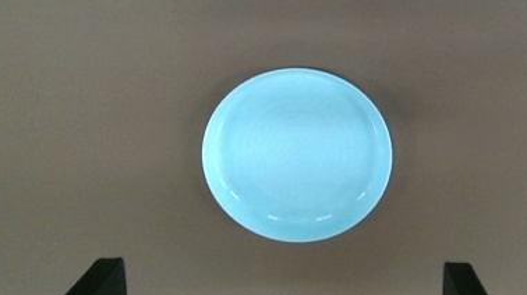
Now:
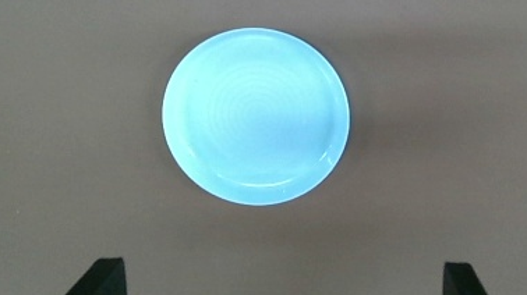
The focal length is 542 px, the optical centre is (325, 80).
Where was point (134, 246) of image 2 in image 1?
[172, 279]
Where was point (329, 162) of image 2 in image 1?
[370, 200]
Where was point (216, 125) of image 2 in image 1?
[256, 163]
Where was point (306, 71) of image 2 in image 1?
[348, 110]
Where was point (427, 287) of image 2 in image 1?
out of view
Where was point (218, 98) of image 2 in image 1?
[258, 135]
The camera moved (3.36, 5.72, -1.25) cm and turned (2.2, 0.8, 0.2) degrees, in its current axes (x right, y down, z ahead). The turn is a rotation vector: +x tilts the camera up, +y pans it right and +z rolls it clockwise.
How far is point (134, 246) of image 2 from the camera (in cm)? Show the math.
Match in image 1: (172, 279)
Lens distortion: small
With the camera's turn undone = (172, 279) rotated by (-2.2, -0.8, -0.2) degrees = (162, 304)
Shift in y = 304 - 246 = 58 px
Pixels from centre = 304 - 80 = 224 px
Depth = (focal length · move down - pixels from centre · move ahead) / shift = (542 · 5.72 - 224 · (-1.25)) / 58 = (3100.24 - (-280)) / 58 = 3380.24 / 58 = 58.3 cm
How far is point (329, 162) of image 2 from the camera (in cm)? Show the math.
Match in image 1: (370, 200)
Lens distortion: small
With the camera's turn undone = (370, 200) rotated by (-2.2, -0.8, -0.2) degrees = (363, 222)
Shift in y = 222 - 162 = 60 px
Pixels from centre = 222 - 80 = 142 px
Depth = (focal length · move down - pixels from centre · move ahead) / shift = (542 · 5.72 - 142 · (-1.25)) / 60 = (3100.24 - (-177.5)) / 60 = 3277.74 / 60 = 54.6 cm
